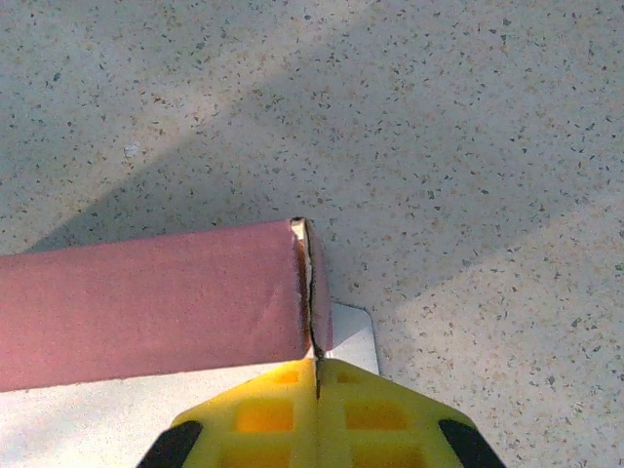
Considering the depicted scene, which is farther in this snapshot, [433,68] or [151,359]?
[433,68]

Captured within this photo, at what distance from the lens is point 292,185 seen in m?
0.21

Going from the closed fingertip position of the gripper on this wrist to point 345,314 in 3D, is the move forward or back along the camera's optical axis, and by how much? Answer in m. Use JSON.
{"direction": "forward", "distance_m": 0.105}

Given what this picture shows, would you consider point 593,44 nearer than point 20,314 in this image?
No

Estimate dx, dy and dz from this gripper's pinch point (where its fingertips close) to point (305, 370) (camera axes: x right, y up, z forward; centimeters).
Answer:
(-0.3, 0.6, -1.0)

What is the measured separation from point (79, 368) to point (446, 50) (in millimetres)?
222

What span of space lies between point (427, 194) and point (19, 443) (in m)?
0.25

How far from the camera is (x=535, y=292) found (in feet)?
0.64

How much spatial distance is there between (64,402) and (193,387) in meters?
0.07

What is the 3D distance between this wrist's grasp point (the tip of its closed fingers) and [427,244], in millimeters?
126

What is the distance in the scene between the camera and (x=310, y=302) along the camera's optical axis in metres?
0.07

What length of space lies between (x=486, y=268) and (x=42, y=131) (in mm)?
257

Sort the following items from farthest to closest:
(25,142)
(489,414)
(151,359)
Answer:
(25,142) → (489,414) → (151,359)

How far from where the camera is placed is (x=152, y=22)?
0.717 ft

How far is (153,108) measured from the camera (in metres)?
0.21

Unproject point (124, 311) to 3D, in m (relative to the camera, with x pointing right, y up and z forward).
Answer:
(-0.036, -0.014, 0.072)

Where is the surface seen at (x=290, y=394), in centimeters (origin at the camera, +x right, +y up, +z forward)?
(-0.4, -3.0, 7.2)

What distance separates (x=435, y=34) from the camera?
0.21 m

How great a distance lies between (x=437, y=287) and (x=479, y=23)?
14.7cm

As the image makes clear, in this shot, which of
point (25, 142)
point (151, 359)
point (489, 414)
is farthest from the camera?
point (25, 142)

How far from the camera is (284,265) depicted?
0.236 feet

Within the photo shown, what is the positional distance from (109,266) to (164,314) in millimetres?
15

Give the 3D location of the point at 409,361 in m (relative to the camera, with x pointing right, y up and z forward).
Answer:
(0.050, -0.063, 0.196)

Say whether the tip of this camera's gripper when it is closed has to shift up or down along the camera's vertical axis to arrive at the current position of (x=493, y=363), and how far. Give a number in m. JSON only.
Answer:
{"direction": "down", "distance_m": 0.029}

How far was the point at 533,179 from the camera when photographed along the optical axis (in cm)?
20.1

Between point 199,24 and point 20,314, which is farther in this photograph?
point 199,24

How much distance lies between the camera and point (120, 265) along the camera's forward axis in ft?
0.24
